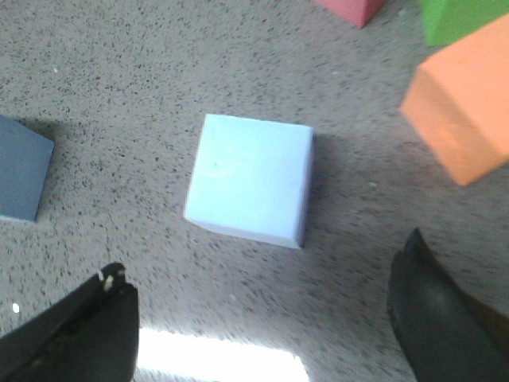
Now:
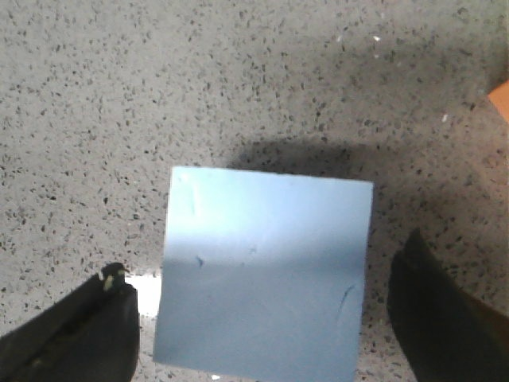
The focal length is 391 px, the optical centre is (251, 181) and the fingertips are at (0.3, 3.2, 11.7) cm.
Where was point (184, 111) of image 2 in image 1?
[213, 107]
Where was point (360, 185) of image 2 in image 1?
[304, 128]
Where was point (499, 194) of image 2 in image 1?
[407, 168]
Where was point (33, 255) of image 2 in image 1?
[103, 191]
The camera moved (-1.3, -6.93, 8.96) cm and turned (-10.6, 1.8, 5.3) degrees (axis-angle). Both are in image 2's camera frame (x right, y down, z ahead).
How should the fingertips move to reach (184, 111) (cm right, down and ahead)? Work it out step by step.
Same point in image 1: (213, 107)
Lens distortion: small
Without the rotation = (213, 107) rotated by (10.6, -1.8, -5.3) degrees = (188, 33)
Disparity in y = 33 − 111 = -78 px
Pixels from centre = 33 − 181 = -148 px
Depth = (focal length × move down − pixels from centre × move ahead) / disparity = (391 × (-6.93) − (-148) × 8.96) / (-78) = (-2709.63 − (-1326.08)) / (-78) = -1383.55 / (-78) = 17.7 cm
Right of the camera = (x − centre x) × depth / focal length = (184 − 251) × 17.7 / 391 = -3.0 cm
Down from the camera = (y − centre y) × depth / focal length = (111 − 181) × 17.7 / 391 = -3.2 cm
From the fingertips = (right, down, depth) − fingertips = (-3.0, -3.2, 17.7) − (0.3, 3.2, 11.7) = (-3.3, -6.4, 6.0) cm
Would closing now pinch that exact spot? no
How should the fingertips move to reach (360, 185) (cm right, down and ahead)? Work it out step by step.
Same point in image 1: (304, 128)
Lens distortion: small
Without the rotation = (304, 128) rotated by (10.6, -1.8, -5.3) degrees = (285, 48)
Disparity in y = 48 − 185 = -137 px
Pixels from centre = 48 − 181 = -133 px
Depth = (focal length × move down − pixels from centre × move ahead) / disparity = (391 × (-6.93) − (-133) × 8.96) / (-137) = (-2709.63 − (-1191.68)) / (-137) = -1517.95 / (-137) = 11.1 cm
Right of the camera = (x − centre x) × depth / focal length = (360 − 251) × 11.1 / 391 = 3.1 cm
Down from the camera = (y − centre y) × depth / focal length = (185 − 181) × 11.1 / 391 = 0.1 cm
From the fingertips = (right, down, depth) − fingertips = (3.1, 0.1, 11.1) − (0.3, 3.2, 11.7) = (2.8, -3.1, -0.6) cm
Would closing now pinch that exact spot? no
